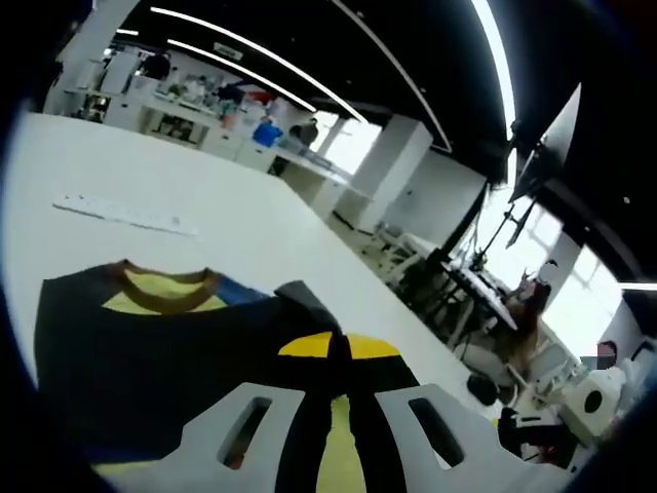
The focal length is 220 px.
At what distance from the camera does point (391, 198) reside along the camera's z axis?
4.345 meters

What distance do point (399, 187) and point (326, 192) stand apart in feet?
6.857

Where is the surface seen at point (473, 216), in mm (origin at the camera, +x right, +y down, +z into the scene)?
(434, -81, 600)

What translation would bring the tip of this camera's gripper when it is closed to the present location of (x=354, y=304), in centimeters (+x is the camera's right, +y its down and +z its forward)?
(3.3, 6.7, 27.0)

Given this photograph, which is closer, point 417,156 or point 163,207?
point 163,207

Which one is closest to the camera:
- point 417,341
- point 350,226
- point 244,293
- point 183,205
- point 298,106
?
point 244,293

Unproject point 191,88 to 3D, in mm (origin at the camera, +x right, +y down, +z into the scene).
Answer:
(-3525, -3661, 3359)

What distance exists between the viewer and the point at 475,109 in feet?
7.750

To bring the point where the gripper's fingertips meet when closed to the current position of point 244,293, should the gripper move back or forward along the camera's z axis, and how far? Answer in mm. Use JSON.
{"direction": "forward", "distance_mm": 131}

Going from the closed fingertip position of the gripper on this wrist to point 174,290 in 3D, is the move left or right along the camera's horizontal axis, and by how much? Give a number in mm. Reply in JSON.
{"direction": "left", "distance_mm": 175}

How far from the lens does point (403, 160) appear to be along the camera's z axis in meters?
3.983

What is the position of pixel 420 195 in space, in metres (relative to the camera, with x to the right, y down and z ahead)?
(1.871, -1.040, 4.658)

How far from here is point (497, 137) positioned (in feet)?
8.514

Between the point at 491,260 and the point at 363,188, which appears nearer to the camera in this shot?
the point at 491,260

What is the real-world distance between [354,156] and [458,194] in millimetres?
2561

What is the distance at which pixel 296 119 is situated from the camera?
18.009 ft

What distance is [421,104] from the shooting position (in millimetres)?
3180

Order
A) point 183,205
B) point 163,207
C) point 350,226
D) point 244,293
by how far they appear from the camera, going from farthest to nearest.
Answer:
1. point 350,226
2. point 183,205
3. point 163,207
4. point 244,293

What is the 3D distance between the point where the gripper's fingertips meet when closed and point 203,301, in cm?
16.5

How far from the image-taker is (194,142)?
3.399m

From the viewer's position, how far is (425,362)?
1.089 ft

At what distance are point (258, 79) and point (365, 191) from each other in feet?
14.527

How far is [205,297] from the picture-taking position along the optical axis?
0.206 m

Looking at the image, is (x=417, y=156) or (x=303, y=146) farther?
(x=417, y=156)

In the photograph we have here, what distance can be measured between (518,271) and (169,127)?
23.561ft

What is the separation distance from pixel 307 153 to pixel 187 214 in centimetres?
362.4

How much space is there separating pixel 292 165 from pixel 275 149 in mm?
848
